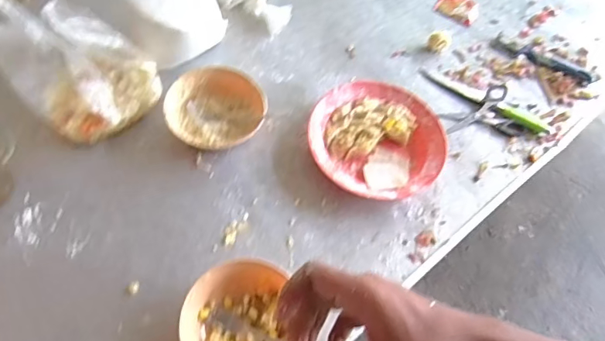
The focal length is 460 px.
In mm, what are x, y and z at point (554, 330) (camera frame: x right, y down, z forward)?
(758, 481, 1399)

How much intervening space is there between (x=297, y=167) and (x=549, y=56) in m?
0.540

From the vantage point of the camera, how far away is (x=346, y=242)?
65.1 centimetres

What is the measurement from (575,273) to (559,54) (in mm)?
896

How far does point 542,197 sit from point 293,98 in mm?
1123

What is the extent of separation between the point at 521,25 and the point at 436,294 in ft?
2.612

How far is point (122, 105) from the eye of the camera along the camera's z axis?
26.84 inches

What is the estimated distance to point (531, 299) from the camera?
56.13 inches

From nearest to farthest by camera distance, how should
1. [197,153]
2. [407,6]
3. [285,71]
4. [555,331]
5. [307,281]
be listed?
[307,281] < [197,153] < [285,71] < [407,6] < [555,331]

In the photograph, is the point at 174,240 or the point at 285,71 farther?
the point at 285,71

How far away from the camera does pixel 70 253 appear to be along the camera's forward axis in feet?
1.978

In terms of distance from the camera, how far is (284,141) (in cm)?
71.5

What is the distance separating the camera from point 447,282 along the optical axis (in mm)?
1392

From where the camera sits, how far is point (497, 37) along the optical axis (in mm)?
881

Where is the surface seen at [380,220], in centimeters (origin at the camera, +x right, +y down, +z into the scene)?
(11.3, 7.3, 67.6)

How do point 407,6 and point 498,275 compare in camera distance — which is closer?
point 407,6

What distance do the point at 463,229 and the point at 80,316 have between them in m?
0.528

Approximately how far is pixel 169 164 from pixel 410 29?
1.689 feet

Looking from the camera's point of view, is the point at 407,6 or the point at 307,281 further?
the point at 407,6

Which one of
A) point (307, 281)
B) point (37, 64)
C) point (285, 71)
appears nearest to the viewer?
point (307, 281)

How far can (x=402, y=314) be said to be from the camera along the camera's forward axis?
0.303 metres

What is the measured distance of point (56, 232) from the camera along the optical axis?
61.2 centimetres

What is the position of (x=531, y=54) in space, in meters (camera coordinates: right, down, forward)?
(0.432, -0.218, 0.878)
